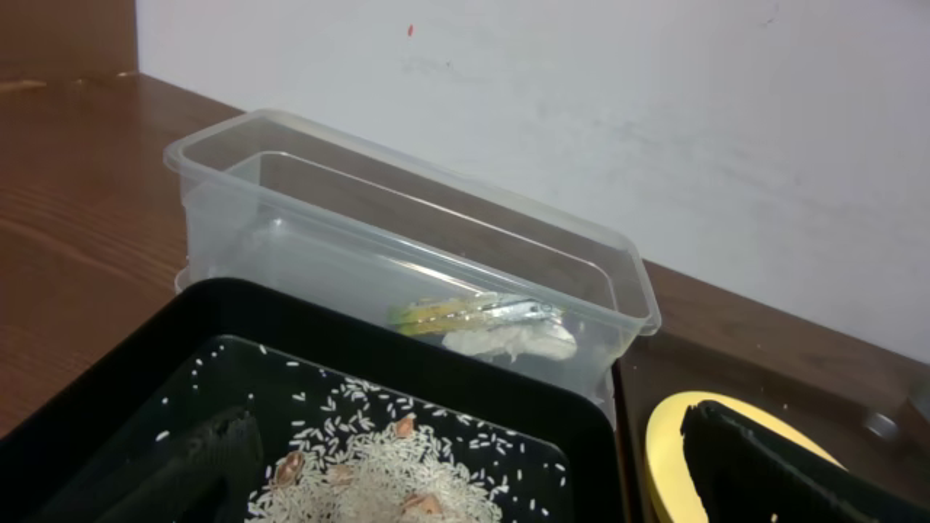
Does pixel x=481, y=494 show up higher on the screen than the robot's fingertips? No.
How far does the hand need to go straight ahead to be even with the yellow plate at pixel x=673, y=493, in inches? 5.4in.
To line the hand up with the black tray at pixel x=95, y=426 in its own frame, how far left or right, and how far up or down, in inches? 6.7in left; 3.5in down.
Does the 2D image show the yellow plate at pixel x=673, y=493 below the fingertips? Yes.
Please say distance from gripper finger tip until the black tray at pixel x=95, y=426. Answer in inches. 8.4in.
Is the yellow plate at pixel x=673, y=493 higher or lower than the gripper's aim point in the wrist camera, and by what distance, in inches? 7.7in down.
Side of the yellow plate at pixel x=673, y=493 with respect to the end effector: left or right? Right.
